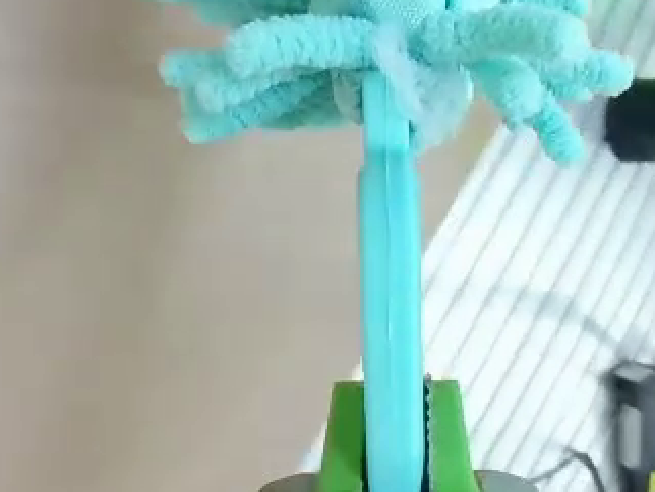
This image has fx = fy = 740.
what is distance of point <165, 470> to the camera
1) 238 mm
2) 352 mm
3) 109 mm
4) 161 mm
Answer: 2
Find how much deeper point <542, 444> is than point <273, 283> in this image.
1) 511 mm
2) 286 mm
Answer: 2
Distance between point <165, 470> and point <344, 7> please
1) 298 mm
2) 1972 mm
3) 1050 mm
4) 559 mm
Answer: 1
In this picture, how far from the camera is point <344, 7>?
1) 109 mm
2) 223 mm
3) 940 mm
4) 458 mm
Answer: 1
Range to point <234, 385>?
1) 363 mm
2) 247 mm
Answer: 1
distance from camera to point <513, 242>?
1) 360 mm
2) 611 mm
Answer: 2
